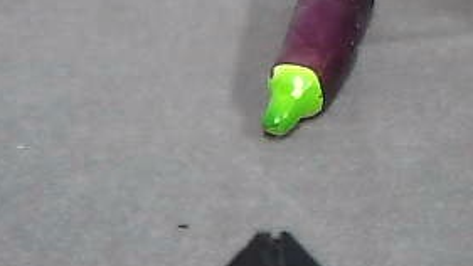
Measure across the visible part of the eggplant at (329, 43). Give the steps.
Actual size ≈ 3.6 cm
Opposite edges: (288, 30), (354, 51)
Size in the image = √((354 - 288)² + (51 - 30)²) = 69 px
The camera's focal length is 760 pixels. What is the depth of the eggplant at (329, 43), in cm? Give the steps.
Depth = focal length · actual size / size in the image = 760 · 3.6 / 69 = 39.7 cm
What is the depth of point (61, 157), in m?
0.35
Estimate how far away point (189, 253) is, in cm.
29.7
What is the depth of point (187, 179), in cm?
33.4
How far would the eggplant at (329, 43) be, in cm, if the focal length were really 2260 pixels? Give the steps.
Depth = focal length · actual size / size in the image = 2260 · 3.6 / 69 = 117.9 cm
